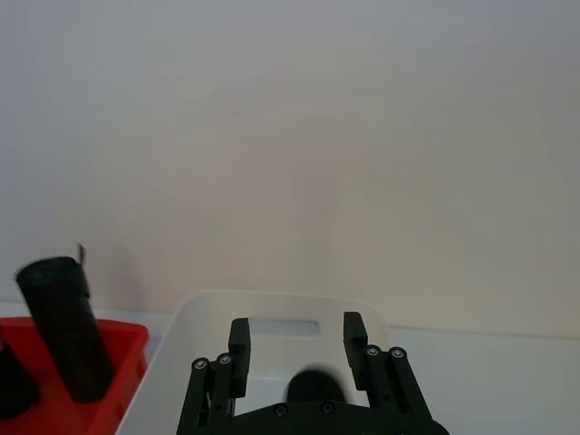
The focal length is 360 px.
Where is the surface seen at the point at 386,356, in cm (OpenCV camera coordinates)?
(3.9, 5.5, 14.1)

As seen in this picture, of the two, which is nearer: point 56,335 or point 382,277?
point 56,335

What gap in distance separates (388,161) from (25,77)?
0.354 m

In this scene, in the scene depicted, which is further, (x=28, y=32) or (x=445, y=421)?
(x=445, y=421)

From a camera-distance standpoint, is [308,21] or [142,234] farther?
[142,234]

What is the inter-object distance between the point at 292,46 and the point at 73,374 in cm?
36.5

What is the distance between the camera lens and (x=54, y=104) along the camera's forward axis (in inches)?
13.63

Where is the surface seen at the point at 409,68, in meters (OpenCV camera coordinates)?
(0.103, -0.126, 0.300)

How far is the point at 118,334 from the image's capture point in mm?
374

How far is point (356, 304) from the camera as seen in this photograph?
349 mm

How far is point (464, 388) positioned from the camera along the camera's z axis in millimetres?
394

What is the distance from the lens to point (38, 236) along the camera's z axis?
431mm

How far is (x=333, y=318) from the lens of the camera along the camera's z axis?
36.4 cm

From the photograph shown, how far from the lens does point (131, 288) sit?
465 mm

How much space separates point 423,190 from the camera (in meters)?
0.358

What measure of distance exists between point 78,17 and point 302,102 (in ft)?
0.676

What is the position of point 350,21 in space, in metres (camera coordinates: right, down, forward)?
(0.051, -0.159, 0.286)

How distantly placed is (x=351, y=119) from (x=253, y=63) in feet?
0.328

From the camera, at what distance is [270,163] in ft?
1.177

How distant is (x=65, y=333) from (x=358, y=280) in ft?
1.006

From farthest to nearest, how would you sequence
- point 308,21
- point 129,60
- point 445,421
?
point 445,421
point 129,60
point 308,21

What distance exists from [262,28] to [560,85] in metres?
0.252

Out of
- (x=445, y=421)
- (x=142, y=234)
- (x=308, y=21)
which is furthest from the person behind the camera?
(x=142, y=234)
